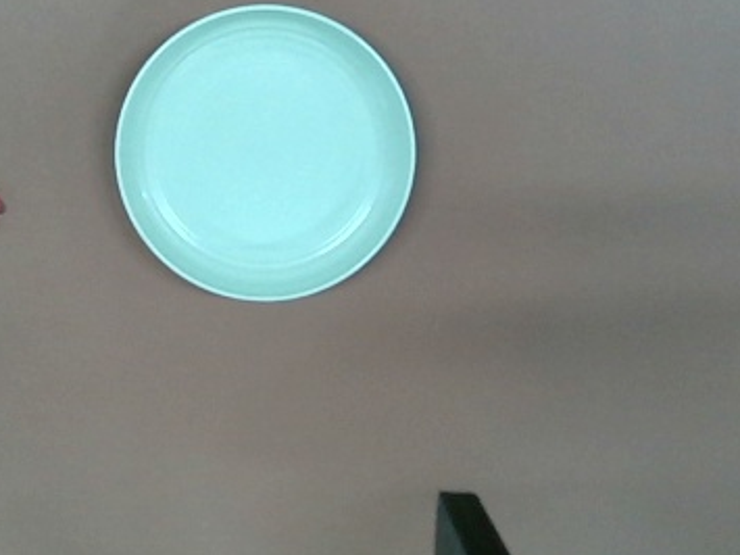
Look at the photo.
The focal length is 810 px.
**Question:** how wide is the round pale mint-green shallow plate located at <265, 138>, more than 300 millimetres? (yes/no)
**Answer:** No.

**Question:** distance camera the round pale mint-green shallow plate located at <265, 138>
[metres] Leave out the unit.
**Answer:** 0.553

